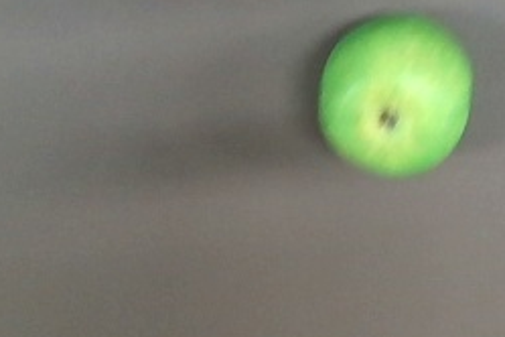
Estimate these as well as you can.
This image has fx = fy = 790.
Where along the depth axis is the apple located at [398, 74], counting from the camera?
About 376 millimeters.

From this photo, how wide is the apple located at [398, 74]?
About 75 millimeters.

